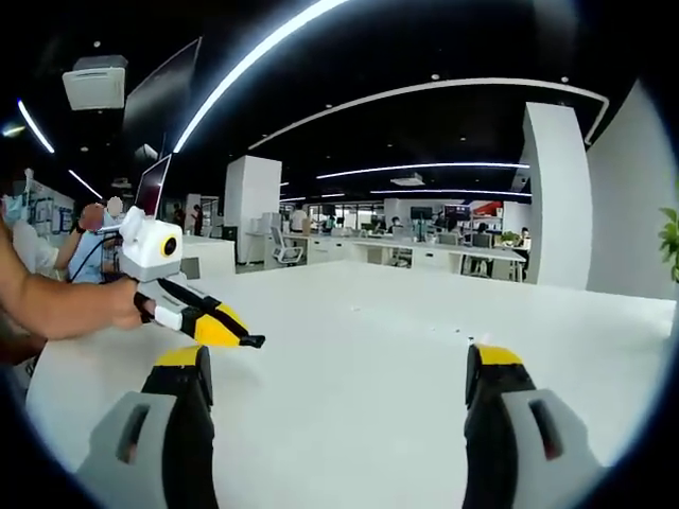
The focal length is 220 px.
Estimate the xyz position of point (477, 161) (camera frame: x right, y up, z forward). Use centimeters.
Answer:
(288.5, 189.5, 370.0)

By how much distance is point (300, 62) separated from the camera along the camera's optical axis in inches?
70.23

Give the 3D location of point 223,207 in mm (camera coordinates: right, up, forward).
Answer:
(-2785, 1123, 4881)

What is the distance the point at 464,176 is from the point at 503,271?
2425mm

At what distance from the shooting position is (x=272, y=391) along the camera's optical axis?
19.2 centimetres

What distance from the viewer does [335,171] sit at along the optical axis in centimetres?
486.1

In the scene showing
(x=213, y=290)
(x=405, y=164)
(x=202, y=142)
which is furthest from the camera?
(x=405, y=164)

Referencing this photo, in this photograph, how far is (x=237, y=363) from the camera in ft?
0.762

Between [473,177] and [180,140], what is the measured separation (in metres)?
6.384

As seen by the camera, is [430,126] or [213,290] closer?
[213,290]

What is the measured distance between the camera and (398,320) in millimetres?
388

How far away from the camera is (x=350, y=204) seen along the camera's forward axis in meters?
4.861

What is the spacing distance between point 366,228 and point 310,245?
1747 millimetres

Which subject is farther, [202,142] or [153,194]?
[202,142]

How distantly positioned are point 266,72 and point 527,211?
6186 mm

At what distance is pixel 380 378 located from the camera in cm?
22.3

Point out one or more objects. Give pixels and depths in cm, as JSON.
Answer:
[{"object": "dark nub", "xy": [256, 341], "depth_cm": 21.0}]

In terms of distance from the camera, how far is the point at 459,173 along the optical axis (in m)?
4.435
